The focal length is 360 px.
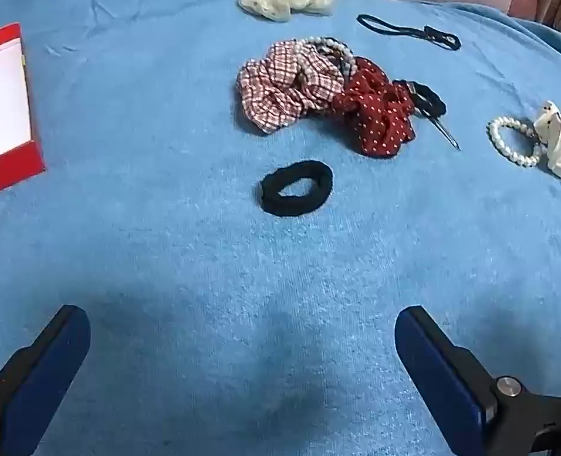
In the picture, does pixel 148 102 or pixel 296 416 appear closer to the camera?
pixel 296 416

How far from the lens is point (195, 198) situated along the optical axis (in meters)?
0.217

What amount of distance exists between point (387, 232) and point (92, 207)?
0.607ft

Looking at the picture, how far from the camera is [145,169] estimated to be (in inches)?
8.89

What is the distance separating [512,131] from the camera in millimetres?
313

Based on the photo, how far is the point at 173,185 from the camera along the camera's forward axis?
22.1cm

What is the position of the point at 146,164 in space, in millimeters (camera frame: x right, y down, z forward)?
(-90, -43, 228)

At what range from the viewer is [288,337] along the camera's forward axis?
17.5cm

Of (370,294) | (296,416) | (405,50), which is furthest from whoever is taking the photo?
(405,50)

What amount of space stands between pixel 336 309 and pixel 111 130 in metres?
0.202

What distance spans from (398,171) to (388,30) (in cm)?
25.6

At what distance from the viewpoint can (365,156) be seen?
25.7 centimetres

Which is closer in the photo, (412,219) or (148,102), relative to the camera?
(412,219)

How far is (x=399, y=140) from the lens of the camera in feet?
0.826

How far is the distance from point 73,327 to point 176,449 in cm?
8.9

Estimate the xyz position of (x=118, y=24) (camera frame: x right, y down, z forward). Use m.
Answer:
(-0.185, -0.236, 0.341)

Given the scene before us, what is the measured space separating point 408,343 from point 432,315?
10.1 cm

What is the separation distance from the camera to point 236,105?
0.272 meters

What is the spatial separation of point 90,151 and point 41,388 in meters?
0.203

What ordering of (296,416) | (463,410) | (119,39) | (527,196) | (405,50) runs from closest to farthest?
(463,410) < (296,416) < (527,196) < (119,39) < (405,50)

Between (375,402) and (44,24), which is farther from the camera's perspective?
(44,24)

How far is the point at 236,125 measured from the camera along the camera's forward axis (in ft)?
0.849

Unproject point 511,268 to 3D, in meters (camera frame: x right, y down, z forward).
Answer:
(0.162, 0.031, 0.214)
